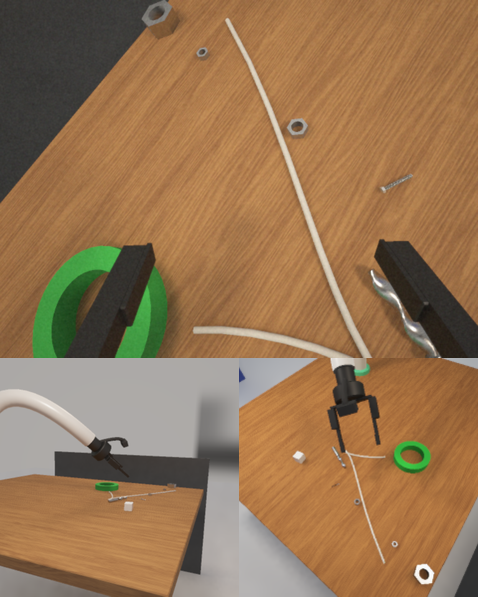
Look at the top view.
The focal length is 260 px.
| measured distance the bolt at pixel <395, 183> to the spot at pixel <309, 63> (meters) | 0.145 |
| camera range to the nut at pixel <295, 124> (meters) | 0.240 |
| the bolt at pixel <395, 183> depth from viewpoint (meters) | 0.200 |
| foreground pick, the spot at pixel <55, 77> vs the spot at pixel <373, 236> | spot at pixel <373, 236> |
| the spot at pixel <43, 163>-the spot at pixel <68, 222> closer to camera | spot at pixel <68, 222> |
